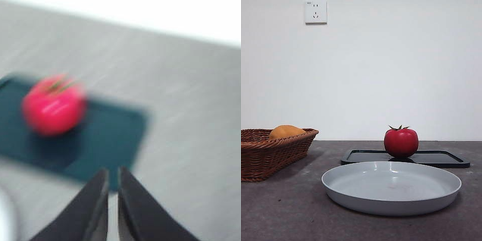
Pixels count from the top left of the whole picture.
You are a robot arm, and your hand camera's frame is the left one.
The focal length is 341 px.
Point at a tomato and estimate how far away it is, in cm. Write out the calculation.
Location: (52, 106)
Endpoints: (33, 85), (74, 126)
Apparent size = √((74 - 33)² + (126 - 85)²) = 58 px
Physical size ≈ 8.1 cm
Distance = focal length × physical size / apparent size = 341 × 8.1 / 58 = 47.6 cm
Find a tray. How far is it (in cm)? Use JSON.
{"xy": [105, 136], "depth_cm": 49.7}
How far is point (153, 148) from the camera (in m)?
0.490
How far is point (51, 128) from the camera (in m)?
0.468
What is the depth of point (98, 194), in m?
0.100
